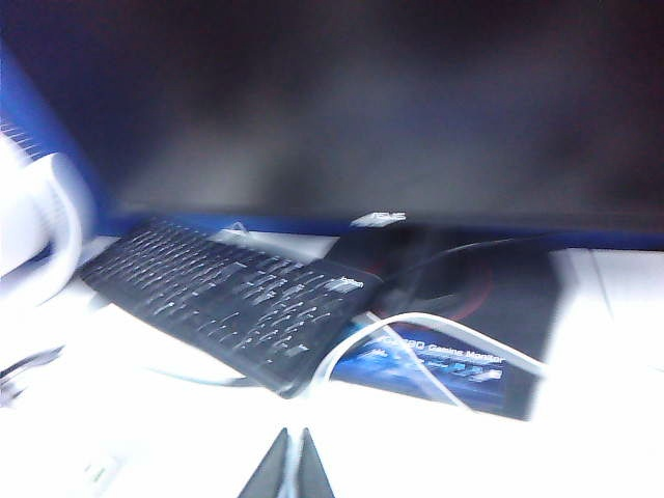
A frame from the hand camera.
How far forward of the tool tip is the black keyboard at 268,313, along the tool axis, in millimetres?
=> About 310 mm, forward only.
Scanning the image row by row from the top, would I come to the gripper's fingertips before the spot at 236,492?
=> Yes.
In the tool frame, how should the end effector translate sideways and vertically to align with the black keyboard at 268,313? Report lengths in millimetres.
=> Shift 69 mm left and 227 mm down.
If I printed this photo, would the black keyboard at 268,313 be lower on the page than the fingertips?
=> No.
